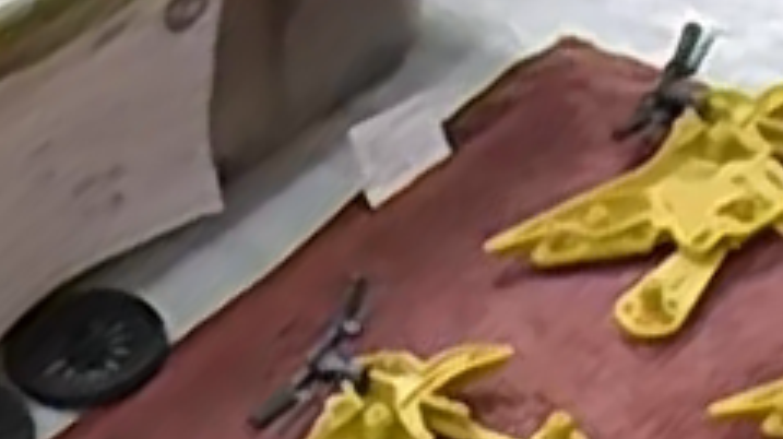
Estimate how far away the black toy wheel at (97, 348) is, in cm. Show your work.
Endpoints: (2, 348), (171, 348)
True size ≈ 4.1 cm
Size in pixels = 171 − 2 = 169 px
Focal length ≈ 1900 px
Distance = focal length × true size ÷ size in pixels = 1900 × 4.1 ÷ 169 = 46.1 cm
